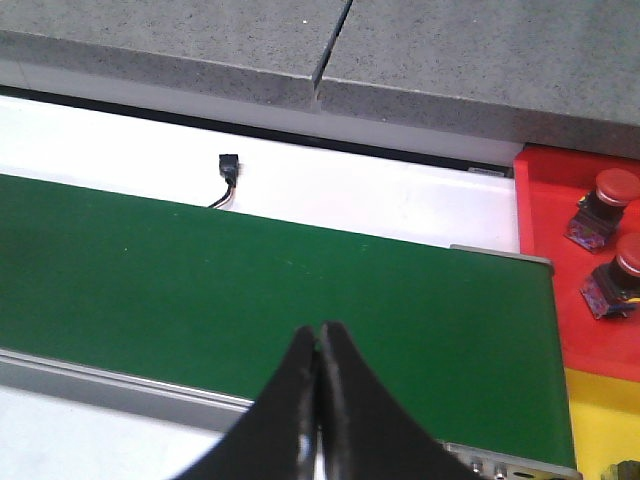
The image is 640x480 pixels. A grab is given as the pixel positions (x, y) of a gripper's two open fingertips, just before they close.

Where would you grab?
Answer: [[206, 172], [252, 167]]

